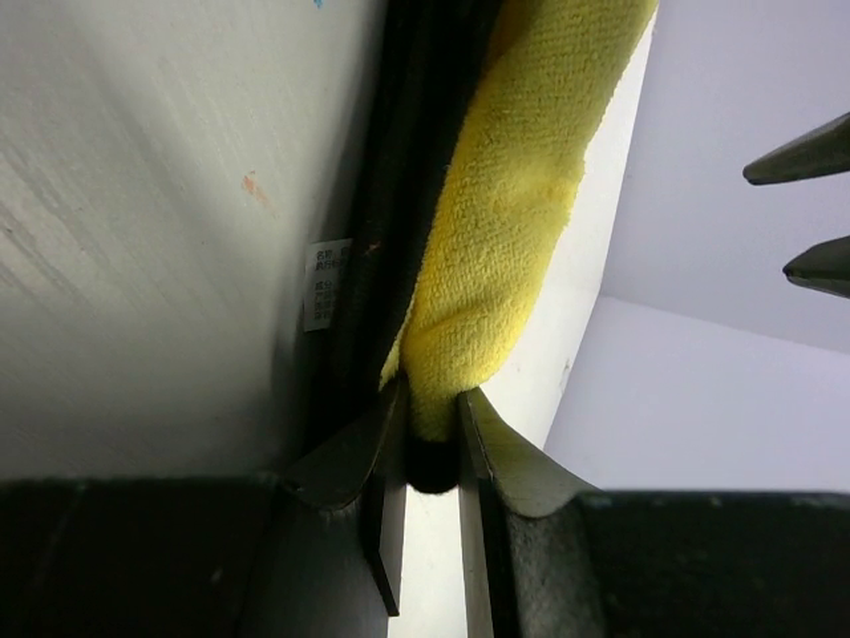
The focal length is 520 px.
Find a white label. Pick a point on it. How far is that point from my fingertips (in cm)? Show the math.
Where the fingertips would meet: pixel (430, 390), depth ≈ 14.9 cm
White label: pixel (326, 255), depth ≈ 11.6 cm
Forward = object depth - fingertip depth = 11.6 - 14.9 = -3.3 cm
Right of the fingertips ≈ -2.3 cm
Down from the fingertips ≈ -3.4 cm
Straight-line distance = sqrt(forward^2 + right^2 + down^2) = sqrt((-3.3)^2 + (-2.3)^2 + (-3.4)^2) = 5.3 cm
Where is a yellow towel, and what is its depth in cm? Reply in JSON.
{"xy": [559, 52], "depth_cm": 11.4}
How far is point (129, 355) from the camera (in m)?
0.077
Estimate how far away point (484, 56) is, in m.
0.115
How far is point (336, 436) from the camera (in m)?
0.098
